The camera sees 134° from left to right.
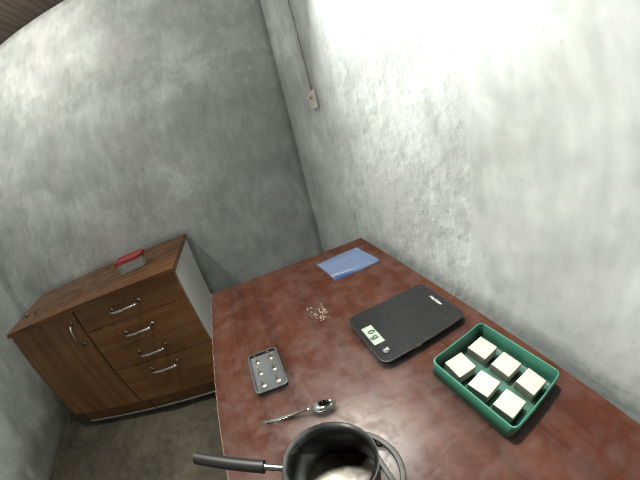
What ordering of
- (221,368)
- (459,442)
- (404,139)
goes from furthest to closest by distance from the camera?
(404,139), (221,368), (459,442)

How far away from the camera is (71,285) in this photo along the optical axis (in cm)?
113.2

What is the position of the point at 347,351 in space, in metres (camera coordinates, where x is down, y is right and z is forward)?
(0.236, 0.058, 0.542)

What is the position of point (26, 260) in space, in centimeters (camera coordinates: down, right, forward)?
(13.5, -193.2, 103.8)

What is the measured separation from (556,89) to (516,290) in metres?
0.378

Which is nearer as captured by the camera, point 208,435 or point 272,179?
point 208,435

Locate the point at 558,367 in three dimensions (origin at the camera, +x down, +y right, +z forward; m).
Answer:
(0.234, 0.438, 0.325)

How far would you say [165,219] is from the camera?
4.493 feet

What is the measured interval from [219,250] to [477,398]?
1.489 metres

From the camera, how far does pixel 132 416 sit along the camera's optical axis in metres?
1.164

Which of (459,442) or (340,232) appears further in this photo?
(340,232)

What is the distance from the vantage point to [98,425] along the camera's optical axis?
1.064 m

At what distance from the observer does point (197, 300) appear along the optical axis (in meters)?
1.222

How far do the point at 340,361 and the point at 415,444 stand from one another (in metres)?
0.237

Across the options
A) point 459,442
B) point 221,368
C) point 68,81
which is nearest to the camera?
point 459,442

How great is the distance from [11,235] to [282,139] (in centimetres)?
195.6

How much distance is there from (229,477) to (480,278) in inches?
25.01

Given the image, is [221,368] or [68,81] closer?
[221,368]

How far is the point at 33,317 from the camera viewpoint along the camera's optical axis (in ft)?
2.731

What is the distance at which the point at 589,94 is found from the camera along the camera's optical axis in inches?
7.58

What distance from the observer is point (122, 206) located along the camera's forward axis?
1251 millimetres

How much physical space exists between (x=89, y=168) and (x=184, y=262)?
816 mm

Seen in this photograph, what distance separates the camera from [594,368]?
10.47 inches
